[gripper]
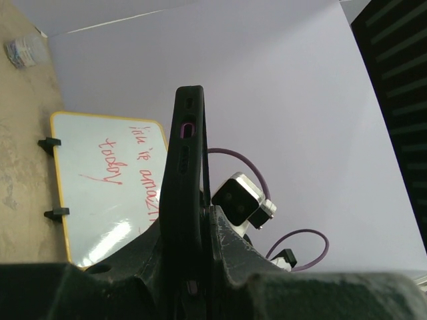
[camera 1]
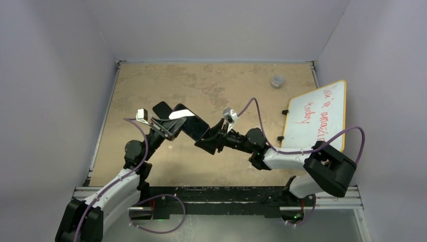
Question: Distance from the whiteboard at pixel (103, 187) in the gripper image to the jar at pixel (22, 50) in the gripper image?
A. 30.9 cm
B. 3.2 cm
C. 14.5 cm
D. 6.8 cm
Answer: A.

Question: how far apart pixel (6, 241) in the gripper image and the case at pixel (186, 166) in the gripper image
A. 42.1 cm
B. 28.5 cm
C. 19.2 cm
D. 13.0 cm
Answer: A.

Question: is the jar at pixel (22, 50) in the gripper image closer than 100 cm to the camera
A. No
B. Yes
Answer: B.

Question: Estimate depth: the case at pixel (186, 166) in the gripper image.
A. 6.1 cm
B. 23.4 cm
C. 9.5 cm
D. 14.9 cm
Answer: C.

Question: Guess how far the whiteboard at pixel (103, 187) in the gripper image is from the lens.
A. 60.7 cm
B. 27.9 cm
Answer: A.

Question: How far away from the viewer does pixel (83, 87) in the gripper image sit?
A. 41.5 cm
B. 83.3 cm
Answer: B.

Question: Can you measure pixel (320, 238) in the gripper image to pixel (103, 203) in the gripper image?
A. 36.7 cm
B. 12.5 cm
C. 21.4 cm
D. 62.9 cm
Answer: D.

